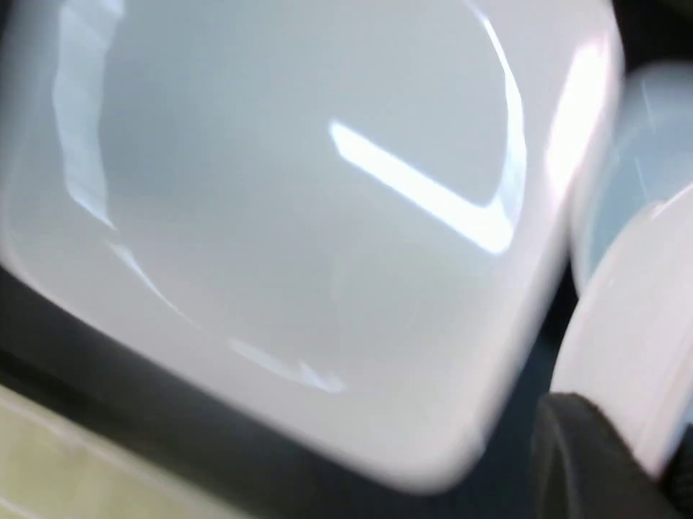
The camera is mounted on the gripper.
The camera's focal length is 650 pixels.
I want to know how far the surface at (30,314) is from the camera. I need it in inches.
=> Approx. 11.7in.
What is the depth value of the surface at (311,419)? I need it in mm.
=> Approx. 311mm.
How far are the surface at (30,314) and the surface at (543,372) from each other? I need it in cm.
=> Approx. 24.3cm.
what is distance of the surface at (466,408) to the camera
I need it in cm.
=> Approx. 31.1cm.
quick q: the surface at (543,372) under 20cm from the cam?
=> No.
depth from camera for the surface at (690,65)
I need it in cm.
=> Approx. 32.0cm.
